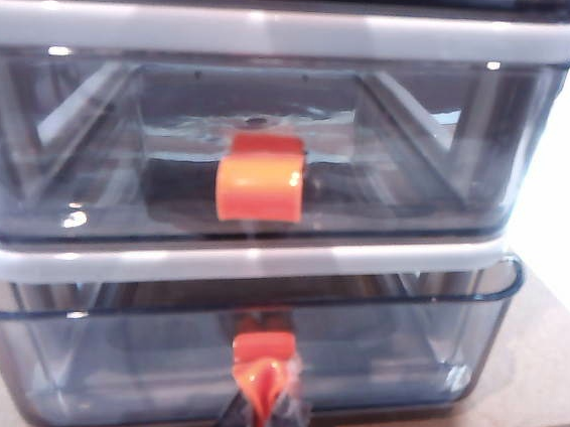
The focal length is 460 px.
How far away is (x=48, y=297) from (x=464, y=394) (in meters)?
0.117

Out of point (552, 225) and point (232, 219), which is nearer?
point (232, 219)

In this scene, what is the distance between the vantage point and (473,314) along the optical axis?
124 millimetres

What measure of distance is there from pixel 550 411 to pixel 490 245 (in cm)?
6.5

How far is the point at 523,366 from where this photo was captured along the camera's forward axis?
153mm

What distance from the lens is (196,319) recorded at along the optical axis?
4.39 inches

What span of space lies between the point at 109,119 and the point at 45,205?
26 mm

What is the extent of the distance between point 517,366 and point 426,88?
110 mm

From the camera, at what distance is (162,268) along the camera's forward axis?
10.6 cm

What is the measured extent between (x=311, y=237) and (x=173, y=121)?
0.040 m

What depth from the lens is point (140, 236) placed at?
10.5 centimetres

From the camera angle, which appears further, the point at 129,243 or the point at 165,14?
the point at 129,243

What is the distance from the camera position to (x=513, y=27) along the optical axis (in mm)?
90

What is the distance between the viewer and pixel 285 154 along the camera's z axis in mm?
95

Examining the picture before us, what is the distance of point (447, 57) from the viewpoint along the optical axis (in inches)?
3.58

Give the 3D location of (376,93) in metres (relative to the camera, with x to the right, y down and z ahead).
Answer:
(0.019, -0.025, 0.095)

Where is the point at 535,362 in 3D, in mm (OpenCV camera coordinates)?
(87, 52, 155)

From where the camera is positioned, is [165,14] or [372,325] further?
[372,325]

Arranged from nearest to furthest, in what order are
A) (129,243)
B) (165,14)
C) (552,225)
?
(165,14), (129,243), (552,225)

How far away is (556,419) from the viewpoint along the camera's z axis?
0.135 meters

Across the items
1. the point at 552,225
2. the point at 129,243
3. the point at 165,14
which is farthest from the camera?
the point at 552,225

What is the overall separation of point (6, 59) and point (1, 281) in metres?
0.051

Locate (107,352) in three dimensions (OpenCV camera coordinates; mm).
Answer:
(-44, 34, 115)
